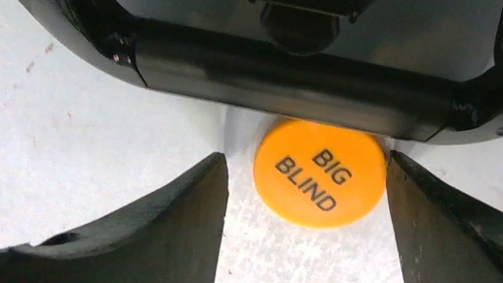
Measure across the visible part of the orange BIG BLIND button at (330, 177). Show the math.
True size ~ 4.6 cm
Endpoints: (255, 163), (384, 188)
Size in pixels = sqrt((384 - 255)**2 + (188 - 163)**2) = 131 px
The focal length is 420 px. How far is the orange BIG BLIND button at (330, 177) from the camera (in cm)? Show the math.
Depth = focal length * true size / size in pixels = 420 * 4.6 / 131 = 14.7 cm
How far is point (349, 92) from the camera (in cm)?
11.7
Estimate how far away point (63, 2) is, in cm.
9.5
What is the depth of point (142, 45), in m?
0.113
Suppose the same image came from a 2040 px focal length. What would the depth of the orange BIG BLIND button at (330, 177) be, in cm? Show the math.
Depth = focal length * true size / size in pixels = 2040 * 4.6 / 131 = 71.6 cm
